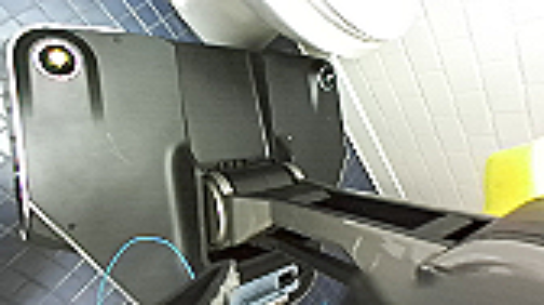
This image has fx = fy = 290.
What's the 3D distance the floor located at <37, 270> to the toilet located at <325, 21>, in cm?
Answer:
76.7 centimetres
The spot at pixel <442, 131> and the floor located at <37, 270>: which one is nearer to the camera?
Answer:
the floor located at <37, 270>
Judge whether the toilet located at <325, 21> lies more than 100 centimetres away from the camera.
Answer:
no
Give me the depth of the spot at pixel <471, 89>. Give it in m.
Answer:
0.770 metres
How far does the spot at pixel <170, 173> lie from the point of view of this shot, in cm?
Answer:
51.1 centimetres
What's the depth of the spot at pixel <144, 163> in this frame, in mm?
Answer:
486 millimetres
